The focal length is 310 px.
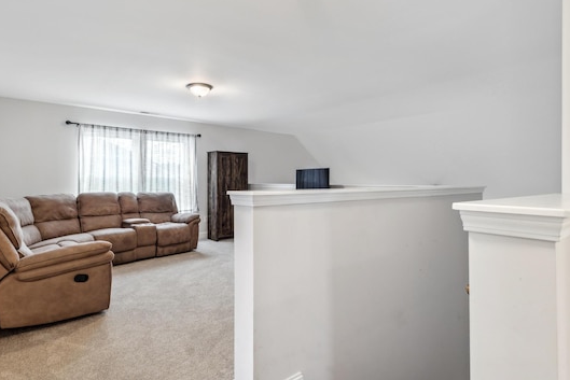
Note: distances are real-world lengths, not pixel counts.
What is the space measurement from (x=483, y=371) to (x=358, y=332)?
129cm

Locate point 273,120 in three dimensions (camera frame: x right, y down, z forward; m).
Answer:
(-0.24, -1.34, 5.92)

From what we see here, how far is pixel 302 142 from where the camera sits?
24.6 ft

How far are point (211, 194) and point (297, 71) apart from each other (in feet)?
11.7

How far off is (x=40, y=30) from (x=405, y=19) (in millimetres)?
2759

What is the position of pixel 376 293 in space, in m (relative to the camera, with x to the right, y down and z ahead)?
(0.66, 0.75, 2.36)

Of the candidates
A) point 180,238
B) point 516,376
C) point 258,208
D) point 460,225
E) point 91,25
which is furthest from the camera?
point 180,238

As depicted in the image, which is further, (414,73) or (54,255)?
(414,73)

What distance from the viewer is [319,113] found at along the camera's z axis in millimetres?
5291

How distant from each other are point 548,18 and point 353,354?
9.15 feet

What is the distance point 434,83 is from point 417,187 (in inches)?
66.9

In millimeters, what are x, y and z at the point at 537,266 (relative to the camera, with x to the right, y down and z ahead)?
(676, 205, 907)

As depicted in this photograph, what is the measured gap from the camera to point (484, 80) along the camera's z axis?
3.64 m

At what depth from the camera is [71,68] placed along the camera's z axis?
3077 mm

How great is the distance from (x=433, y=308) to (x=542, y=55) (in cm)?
256

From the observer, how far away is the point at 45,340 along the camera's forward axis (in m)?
2.30

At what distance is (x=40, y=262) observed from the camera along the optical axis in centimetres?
238

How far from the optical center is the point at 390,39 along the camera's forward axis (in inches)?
103

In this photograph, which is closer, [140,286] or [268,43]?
[268,43]

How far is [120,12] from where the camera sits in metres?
2.05

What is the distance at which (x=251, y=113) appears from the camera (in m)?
5.36

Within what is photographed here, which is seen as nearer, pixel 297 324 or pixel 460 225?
pixel 297 324

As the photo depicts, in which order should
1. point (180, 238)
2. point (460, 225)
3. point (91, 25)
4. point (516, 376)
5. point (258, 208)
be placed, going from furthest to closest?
point (180, 238)
point (460, 225)
point (91, 25)
point (258, 208)
point (516, 376)
